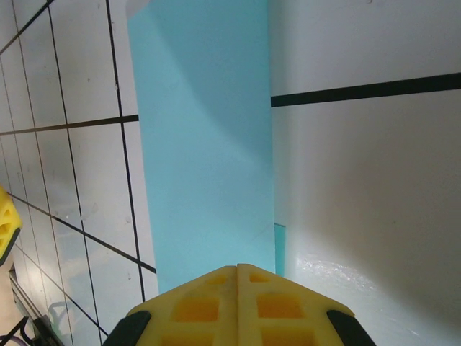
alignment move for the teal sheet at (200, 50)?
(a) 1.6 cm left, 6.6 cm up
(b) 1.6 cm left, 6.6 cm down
a

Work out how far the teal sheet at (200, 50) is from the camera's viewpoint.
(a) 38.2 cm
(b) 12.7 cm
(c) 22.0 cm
b

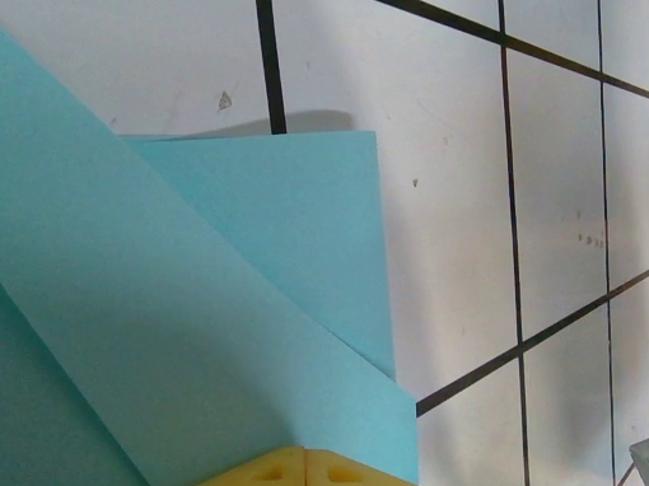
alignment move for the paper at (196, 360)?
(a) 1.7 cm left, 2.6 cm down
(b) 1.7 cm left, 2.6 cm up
b

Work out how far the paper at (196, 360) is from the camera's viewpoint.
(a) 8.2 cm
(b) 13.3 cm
a

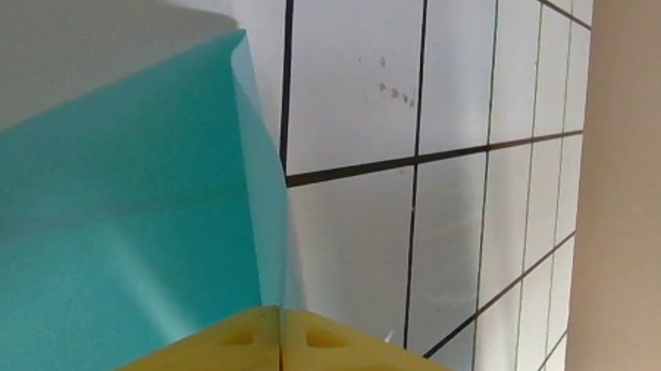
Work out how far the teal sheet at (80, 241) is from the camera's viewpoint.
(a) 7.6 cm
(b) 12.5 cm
b

